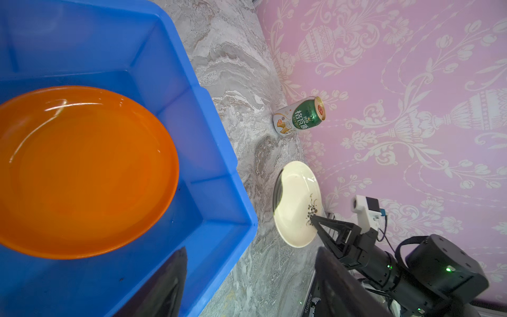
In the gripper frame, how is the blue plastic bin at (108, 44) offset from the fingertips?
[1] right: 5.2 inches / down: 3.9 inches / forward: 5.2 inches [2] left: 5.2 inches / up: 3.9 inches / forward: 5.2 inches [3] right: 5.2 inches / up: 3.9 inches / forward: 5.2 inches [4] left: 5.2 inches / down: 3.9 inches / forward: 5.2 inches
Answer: 2
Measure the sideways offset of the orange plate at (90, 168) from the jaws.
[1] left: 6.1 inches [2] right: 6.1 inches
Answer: 1
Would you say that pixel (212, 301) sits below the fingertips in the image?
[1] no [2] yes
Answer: 2
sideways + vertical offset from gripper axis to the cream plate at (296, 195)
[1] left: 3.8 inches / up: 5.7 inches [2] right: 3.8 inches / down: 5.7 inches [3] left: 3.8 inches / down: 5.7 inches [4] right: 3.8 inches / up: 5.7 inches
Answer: 2
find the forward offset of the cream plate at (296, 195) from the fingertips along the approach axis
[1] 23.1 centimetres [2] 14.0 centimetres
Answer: 1
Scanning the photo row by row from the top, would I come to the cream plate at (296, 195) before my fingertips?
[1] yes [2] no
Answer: 1
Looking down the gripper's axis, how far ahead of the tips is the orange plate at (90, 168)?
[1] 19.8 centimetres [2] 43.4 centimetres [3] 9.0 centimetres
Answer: 3
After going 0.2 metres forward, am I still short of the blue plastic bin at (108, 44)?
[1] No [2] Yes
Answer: 1
